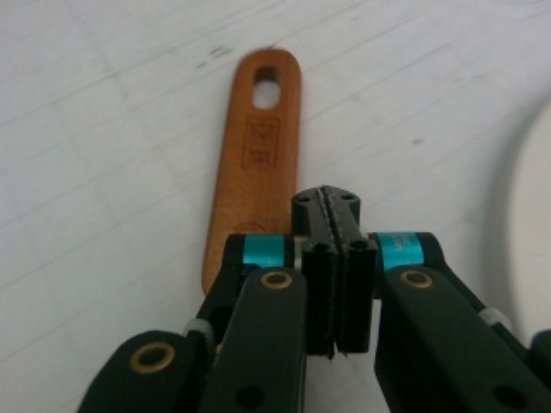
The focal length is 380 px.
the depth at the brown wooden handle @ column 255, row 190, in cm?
The depth is 12 centimetres.

